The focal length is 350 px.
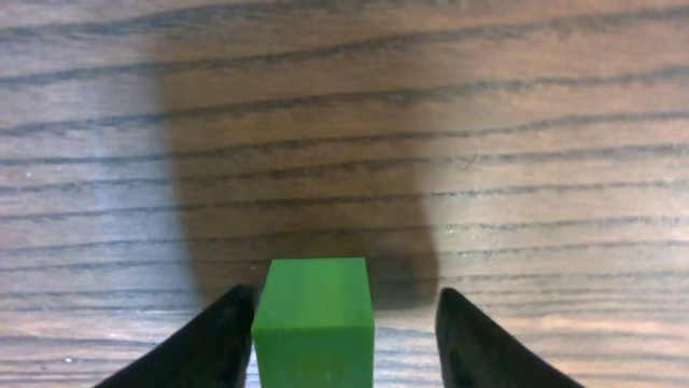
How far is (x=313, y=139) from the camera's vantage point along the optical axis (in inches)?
3.52

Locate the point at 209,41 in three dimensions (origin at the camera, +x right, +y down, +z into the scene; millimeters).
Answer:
(-31, -36, 81)

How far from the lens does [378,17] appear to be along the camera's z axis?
81 mm

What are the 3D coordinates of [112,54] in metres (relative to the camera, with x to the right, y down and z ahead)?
(-0.054, -0.033, 0.082)

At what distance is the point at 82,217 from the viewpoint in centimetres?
9.5

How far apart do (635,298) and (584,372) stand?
32 mm

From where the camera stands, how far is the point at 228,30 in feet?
0.265

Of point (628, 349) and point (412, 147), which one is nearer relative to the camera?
point (412, 147)

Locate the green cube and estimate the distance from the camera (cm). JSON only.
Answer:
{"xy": [313, 319], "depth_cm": 7.3}

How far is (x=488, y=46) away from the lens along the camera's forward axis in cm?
8.4

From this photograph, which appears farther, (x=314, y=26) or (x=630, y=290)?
(x=630, y=290)

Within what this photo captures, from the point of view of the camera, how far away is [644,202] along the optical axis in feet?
0.322

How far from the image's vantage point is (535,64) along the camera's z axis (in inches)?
3.35

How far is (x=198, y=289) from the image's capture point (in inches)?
4.11

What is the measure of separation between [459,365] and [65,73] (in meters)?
0.114

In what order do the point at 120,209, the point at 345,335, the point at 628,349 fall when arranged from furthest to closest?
the point at 628,349 → the point at 120,209 → the point at 345,335

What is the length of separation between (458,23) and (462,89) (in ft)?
0.050

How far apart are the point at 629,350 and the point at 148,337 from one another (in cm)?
15.8
